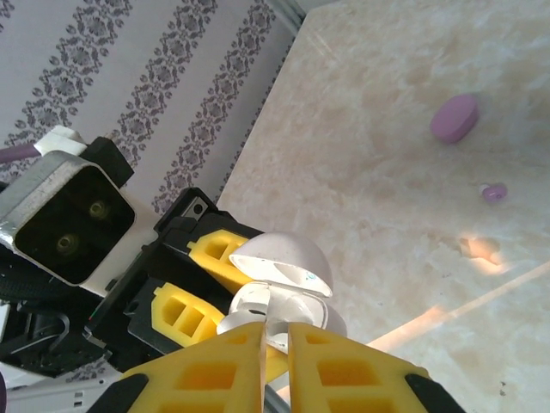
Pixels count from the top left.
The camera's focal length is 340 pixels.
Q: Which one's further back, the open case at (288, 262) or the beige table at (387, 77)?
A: beige table
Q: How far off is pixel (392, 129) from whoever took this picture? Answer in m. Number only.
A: 0.497
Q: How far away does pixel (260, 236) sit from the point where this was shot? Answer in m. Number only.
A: 0.131
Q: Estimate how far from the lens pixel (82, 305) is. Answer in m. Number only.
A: 0.225
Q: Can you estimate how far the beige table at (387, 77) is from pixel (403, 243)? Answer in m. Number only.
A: 0.280
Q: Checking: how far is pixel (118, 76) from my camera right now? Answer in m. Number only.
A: 0.627
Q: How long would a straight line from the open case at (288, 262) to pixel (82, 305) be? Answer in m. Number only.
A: 0.180
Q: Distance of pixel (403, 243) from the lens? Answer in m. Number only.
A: 0.423
